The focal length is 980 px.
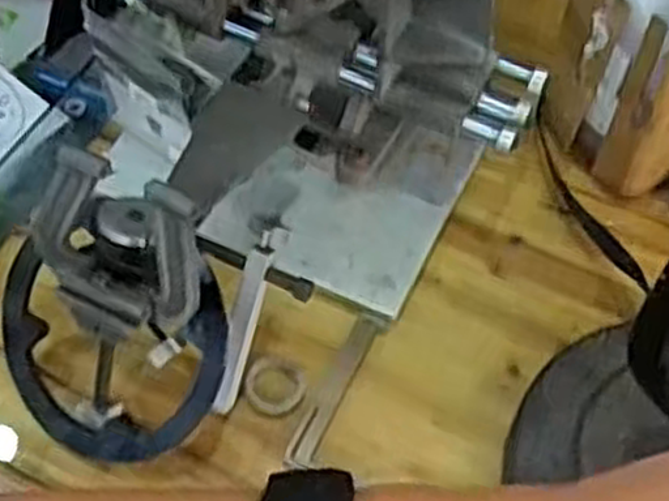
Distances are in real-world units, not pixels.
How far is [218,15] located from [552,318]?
357 mm

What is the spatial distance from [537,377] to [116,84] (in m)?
0.42

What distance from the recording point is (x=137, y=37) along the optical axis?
81.9cm

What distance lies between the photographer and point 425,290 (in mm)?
779

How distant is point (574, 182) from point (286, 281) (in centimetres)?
30.8

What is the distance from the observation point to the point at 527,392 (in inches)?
28.11

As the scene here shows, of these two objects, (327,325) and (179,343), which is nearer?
(179,343)

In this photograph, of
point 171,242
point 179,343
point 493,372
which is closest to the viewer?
point 171,242

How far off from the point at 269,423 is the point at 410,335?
0.13 metres

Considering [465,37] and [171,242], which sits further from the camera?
[465,37]

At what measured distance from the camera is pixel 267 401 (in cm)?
72.1

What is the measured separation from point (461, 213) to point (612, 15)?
0.20 metres

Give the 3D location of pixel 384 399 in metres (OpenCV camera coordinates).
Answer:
(0.037, 0.111, 0.724)

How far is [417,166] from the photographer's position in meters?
0.84

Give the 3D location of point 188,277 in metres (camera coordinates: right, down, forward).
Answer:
(-0.090, 0.016, 0.602)

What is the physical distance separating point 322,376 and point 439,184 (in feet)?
0.64

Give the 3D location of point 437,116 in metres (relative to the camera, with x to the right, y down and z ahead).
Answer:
(0.080, -0.105, 0.764)

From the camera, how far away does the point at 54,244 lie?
2.051 feet

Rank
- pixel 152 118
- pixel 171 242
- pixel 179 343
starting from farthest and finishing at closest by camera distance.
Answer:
pixel 152 118
pixel 179 343
pixel 171 242

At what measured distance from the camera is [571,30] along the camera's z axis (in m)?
0.80

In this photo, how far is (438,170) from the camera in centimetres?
84.0

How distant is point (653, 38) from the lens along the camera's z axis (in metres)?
0.71

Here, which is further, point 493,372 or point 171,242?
point 493,372
